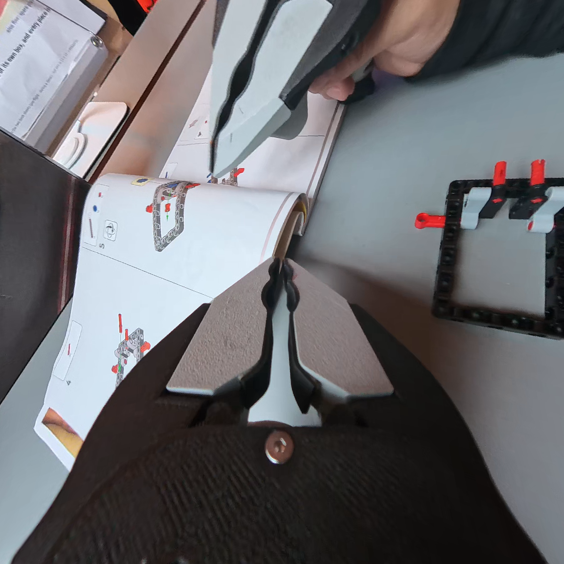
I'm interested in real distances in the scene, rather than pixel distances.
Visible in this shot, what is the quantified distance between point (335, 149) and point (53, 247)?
0.948 ft

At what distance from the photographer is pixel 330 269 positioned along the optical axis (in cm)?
16.9

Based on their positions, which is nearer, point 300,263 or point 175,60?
point 300,263

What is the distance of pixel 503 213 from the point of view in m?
0.140

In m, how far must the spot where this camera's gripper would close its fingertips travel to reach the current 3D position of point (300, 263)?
0.030

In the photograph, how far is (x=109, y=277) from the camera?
214 millimetres

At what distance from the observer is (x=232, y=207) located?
0.170 m

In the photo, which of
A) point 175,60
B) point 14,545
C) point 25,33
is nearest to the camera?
point 14,545

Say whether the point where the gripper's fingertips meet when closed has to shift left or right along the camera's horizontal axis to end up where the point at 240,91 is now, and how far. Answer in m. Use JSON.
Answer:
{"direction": "left", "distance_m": 0.025}

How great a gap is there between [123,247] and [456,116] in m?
0.281

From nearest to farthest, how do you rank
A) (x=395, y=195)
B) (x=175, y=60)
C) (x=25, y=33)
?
1. (x=395, y=195)
2. (x=25, y=33)
3. (x=175, y=60)

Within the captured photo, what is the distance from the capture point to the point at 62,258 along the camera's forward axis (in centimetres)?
24.7

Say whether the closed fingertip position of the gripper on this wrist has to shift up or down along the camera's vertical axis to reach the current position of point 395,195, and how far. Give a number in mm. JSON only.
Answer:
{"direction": "up", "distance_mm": 46}

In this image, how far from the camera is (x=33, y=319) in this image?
9.73 inches

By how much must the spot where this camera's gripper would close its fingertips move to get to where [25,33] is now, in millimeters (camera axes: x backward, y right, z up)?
(-107, -281, 258)

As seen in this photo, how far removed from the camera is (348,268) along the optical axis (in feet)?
0.537

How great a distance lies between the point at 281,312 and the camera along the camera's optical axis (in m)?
0.171

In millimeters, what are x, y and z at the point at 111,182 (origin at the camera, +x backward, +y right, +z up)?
(-216, -156, 91)

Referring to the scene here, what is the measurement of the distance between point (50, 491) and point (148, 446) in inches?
9.86

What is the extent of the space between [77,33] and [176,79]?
0.358 ft

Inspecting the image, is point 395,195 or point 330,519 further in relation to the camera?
point 395,195

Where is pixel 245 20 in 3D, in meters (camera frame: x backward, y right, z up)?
(-0.125, -0.019, 0.138)

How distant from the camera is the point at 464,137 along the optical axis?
163mm

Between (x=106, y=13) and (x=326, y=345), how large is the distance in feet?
1.607

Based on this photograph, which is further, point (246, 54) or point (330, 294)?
point (246, 54)

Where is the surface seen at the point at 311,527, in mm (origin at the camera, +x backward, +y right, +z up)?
(-40, 5, -41)

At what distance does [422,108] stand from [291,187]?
115mm
